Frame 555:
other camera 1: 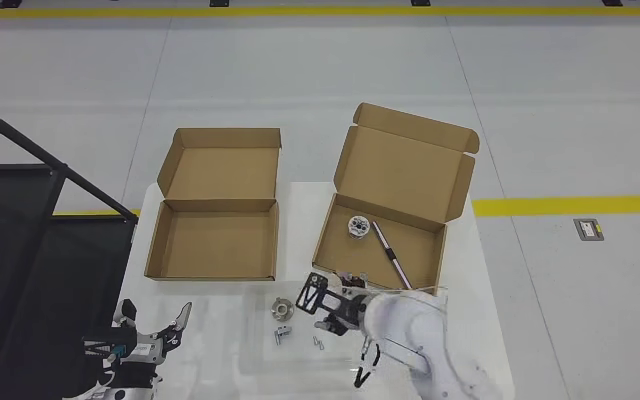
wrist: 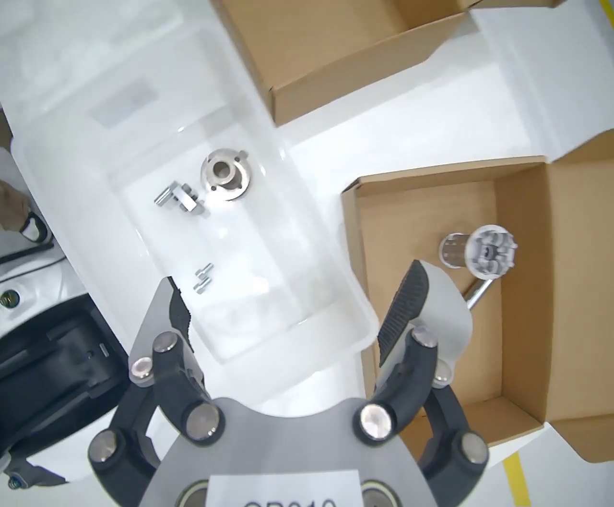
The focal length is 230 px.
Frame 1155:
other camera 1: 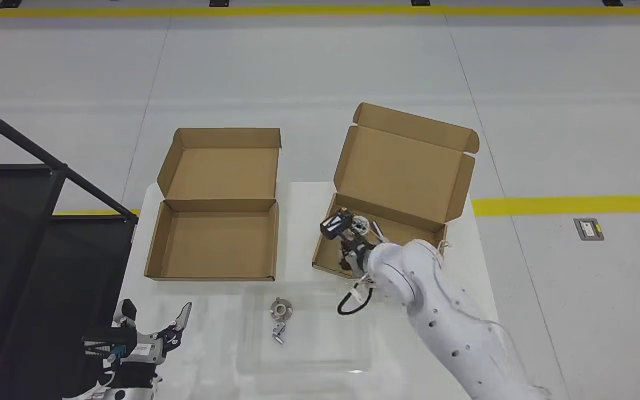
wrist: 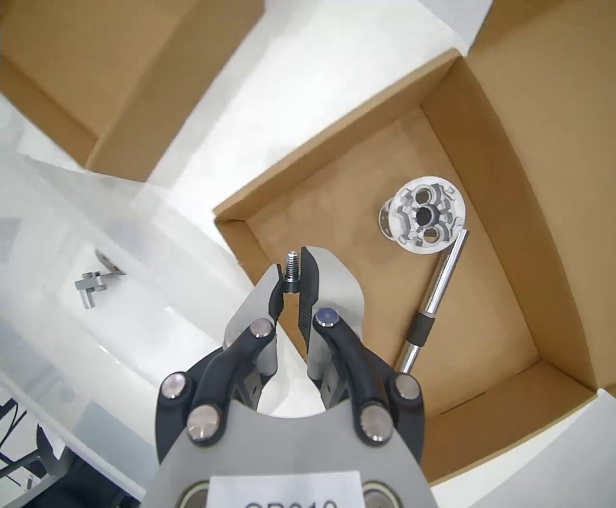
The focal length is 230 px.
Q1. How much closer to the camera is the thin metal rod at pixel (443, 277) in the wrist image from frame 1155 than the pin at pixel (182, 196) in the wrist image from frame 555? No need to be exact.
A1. 4 cm

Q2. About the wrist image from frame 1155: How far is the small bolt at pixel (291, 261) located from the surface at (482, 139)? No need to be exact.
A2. 18 cm

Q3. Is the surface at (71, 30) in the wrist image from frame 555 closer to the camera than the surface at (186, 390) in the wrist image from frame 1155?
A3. no

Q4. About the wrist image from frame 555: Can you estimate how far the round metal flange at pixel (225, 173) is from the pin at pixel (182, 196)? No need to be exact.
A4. 6 cm

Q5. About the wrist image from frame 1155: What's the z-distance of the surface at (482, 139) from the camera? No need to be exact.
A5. 17 cm

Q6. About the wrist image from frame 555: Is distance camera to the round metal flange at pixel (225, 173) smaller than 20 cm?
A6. no

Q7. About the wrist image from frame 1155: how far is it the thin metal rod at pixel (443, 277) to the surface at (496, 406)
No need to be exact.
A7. 15 cm

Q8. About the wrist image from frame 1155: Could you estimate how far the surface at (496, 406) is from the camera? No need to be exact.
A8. 23 cm

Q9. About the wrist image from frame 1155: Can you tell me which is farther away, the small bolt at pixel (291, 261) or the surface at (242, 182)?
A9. the surface at (242, 182)

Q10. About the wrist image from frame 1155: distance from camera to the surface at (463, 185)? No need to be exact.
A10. 21 cm

